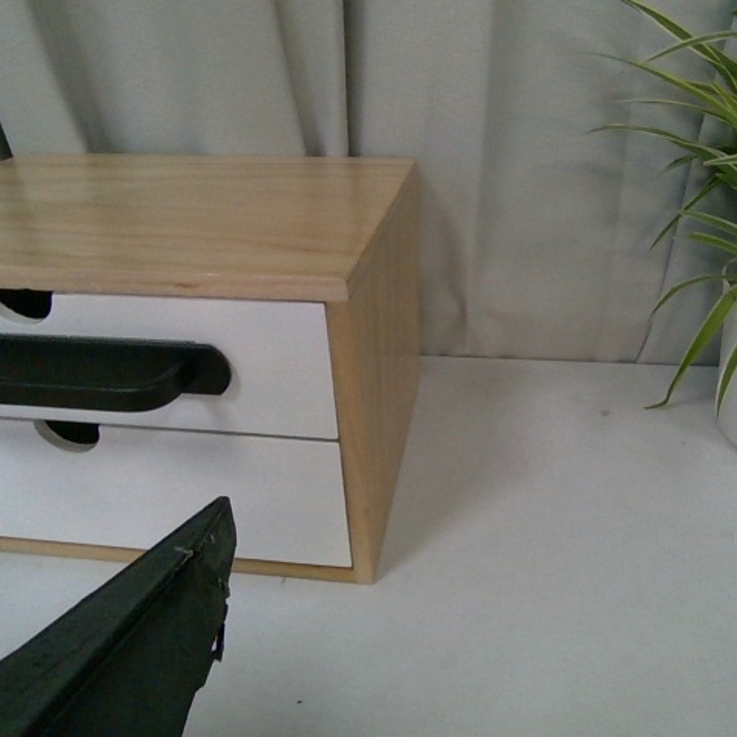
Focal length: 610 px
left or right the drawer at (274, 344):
left
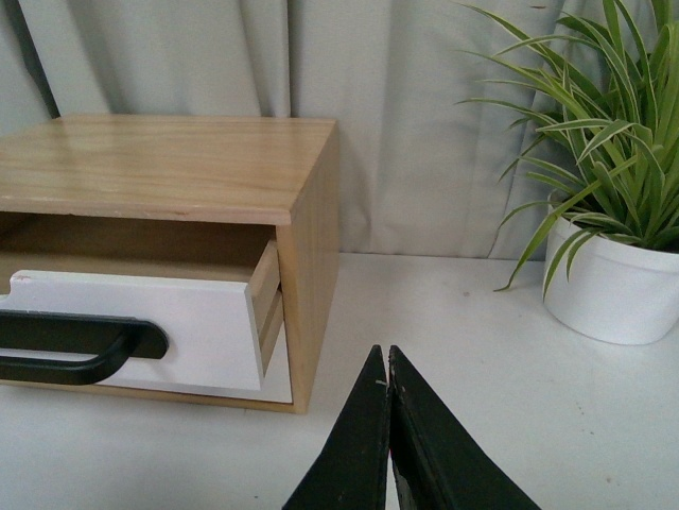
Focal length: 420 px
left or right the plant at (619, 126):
right
